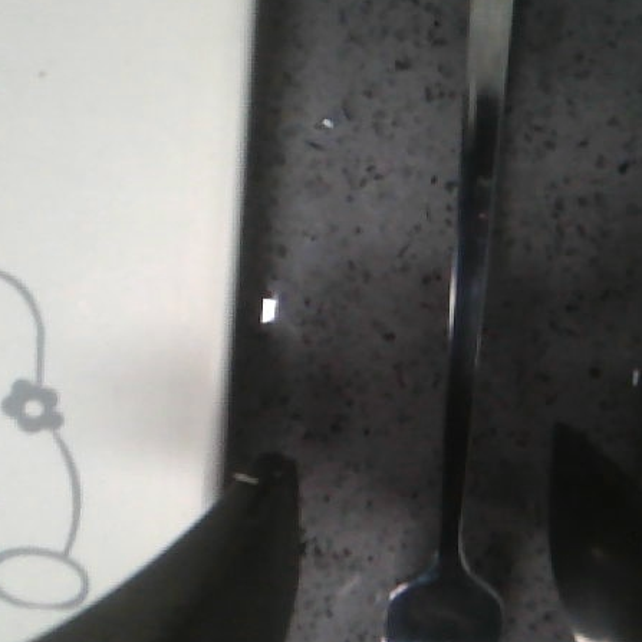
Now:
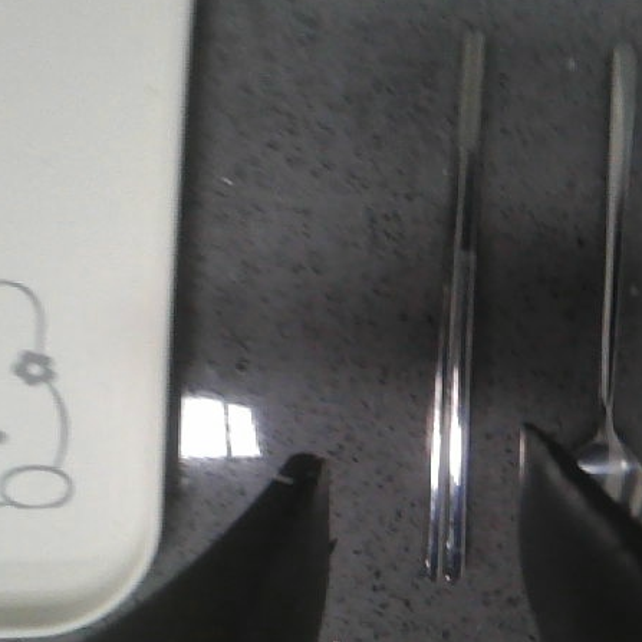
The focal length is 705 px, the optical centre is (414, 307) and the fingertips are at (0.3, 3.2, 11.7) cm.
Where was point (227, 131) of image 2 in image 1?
[332, 35]
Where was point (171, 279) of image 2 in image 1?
[230, 289]
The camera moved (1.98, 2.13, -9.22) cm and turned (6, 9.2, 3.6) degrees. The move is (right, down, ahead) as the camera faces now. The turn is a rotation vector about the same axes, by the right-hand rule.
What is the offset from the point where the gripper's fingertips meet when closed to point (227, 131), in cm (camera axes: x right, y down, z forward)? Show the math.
Same point in image 1: (332, 35)
Lens distortion: small
Without the rotation = (332, 35) rotated by (-6, -9.2, -3.6) degrees = (204, 119)
Parallax in x = 204 - 227 = -23 px
Pixels from centre = 204 - 414 = -210 px
Depth = (focal length × move right - pixels from centre × move ahead) / parallax = (705 × 1.98 - (-210) × (-9.22)) / (-23) = (1395.9 - 1936.2) / (-23) = -540.3 / (-23) = 23.5 cm
Right of the camera = (x - centre x) × depth / focal length = (227 - 414) × 23.5 / 705 = -6.2 cm
Down from the camera = (y - centre y) × depth / focal length = (131 - 307) × 23.5 / 705 = -5.9 cm
Offset = (right, down, depth) - fingertips = (-6.2, -5.9, 23.5) - (0.3, 3.2, 11.7) = (-6.5, -9.1, 11.8) cm
Between the fingers? no
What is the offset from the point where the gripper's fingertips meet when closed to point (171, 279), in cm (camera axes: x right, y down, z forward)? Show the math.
Same point in image 1: (230, 289)
Lens distortion: small
Without the rotation = (230, 289) rotated by (-6, -9.2, -3.6) degrees = (103, 380)
Parallax in y = 380 - 279 = 101 px
Pixels from centre = 380 - 307 = 73 px
Depth = (focal length × move down - pixels from centre × move ahead) / parallax = (705 × 2.13 - 73 × (-9.22)) / 101 = (1501.65 - (-673.06)) / 101 = 2174.71 / 101 = 21.5 cm
Right of the camera = (x - centre x) × depth / focal length = (171 - 414) × 21.5 / 705 = -7.4 cm
Down from the camera = (y - centre y) × depth / focal length = (279 - 307) × 21.5 / 705 = -0.9 cm
Offset = (right, down, depth) - fingertips = (-7.4, -0.9, 21.5) - (0.3, 3.2, 11.7) = (-7.7, -4.1, 9.8) cm
Between the fingers? no
